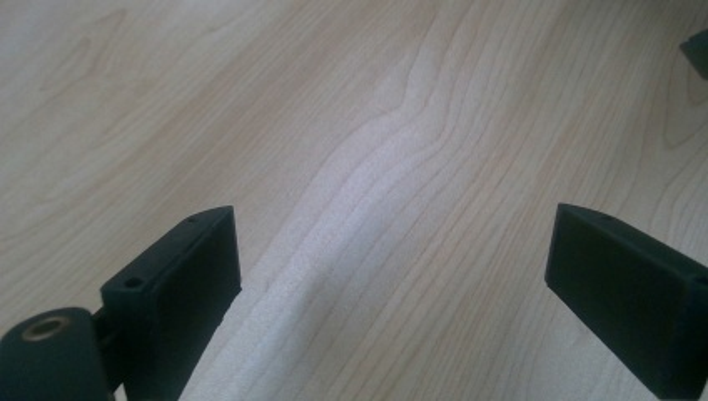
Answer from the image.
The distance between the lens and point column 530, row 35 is 18.9 centimetres.
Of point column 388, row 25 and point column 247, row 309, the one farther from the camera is point column 388, row 25.
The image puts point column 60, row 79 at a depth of 18.9 centimetres.
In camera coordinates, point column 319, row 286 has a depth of 15.6 centimetres.
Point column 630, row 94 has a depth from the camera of 17.8 centimetres.
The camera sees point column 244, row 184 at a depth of 17.0 centimetres.
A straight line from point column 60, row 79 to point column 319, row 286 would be 17.5 centimetres long.
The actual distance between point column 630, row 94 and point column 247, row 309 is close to 20.9 centimetres.
